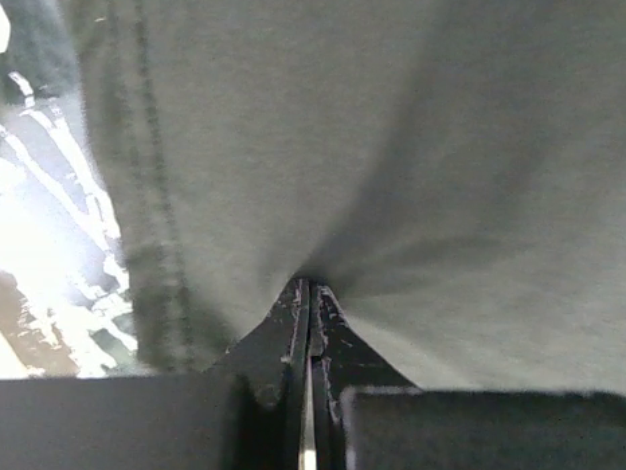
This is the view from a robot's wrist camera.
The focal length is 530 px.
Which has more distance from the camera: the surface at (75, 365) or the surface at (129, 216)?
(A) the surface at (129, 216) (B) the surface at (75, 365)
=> (B)
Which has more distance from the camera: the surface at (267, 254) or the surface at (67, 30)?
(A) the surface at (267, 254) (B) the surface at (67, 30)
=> (A)
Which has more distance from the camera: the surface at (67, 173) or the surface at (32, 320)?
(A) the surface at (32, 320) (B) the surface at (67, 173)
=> (A)
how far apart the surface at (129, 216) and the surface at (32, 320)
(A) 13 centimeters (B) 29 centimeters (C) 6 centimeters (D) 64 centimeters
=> (A)
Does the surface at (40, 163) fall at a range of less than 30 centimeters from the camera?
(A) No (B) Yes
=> (B)
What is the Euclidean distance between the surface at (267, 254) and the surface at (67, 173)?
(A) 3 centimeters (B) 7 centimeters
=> (B)
